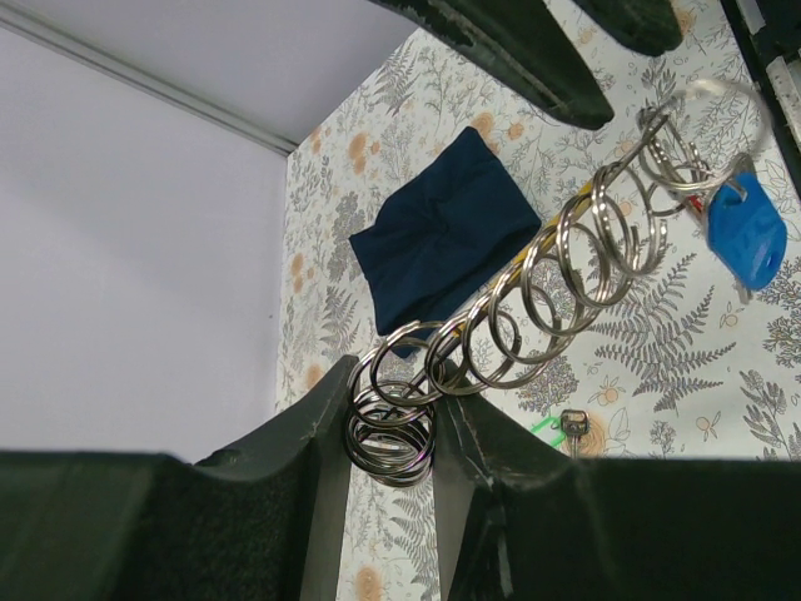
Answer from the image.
Q1. As the image shows it, is the blue tag left or right of the navy cloth near x=446, y=232?
A. left
B. right
A1. B

Q2. Is the navy cloth near x=446, y=232 narrow enough for the robot's fingers, which open to 0.4 metres?
A. Yes
B. No
A2. A

Q3. If the robot picked up the blue tag and set it down at the navy cloth near x=446, y=232, would the object move farther from the camera or closer to the camera?
A. farther
B. closer
A3. A

